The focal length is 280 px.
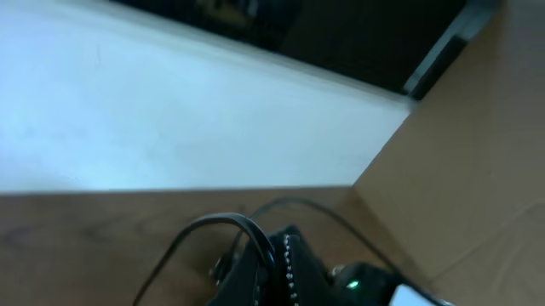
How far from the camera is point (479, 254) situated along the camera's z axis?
0.759 m

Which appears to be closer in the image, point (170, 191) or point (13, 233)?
point (13, 233)

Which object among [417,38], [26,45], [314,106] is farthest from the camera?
[417,38]

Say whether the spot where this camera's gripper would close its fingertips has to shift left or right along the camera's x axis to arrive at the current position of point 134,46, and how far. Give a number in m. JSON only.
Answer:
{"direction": "left", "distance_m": 0.230}

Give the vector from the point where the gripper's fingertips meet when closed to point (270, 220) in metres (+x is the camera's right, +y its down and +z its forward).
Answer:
(-0.010, 0.150, 0.662)

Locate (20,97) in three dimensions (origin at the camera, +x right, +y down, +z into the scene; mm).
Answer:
(-397, -88, 427)

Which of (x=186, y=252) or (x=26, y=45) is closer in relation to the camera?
(x=26, y=45)

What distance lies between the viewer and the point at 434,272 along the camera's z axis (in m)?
0.847

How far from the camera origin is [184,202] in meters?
0.674

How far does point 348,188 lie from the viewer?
3.571 ft

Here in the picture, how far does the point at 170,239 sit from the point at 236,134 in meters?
0.278

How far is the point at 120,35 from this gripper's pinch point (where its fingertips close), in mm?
473

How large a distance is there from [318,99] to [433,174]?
1.519 ft

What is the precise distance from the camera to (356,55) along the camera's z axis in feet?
2.746

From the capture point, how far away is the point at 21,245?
0.455 m

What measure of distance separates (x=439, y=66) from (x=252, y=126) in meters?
0.661

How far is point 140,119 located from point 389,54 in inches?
29.99

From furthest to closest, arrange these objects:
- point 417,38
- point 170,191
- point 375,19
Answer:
point 417,38
point 375,19
point 170,191

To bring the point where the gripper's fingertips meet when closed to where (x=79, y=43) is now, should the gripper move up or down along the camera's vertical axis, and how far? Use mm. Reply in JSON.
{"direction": "up", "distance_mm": 201}

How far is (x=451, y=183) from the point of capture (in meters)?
0.825

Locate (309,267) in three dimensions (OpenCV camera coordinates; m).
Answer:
(0.009, 0.029, 0.071)

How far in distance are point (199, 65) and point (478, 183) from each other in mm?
799

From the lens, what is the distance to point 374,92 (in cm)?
82.1

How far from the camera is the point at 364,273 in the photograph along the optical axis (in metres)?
0.289

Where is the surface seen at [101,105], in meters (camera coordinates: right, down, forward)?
(-0.310, -0.085, 0.492)

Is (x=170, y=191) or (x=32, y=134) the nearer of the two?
(x=32, y=134)

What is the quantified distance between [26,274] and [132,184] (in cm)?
24.5
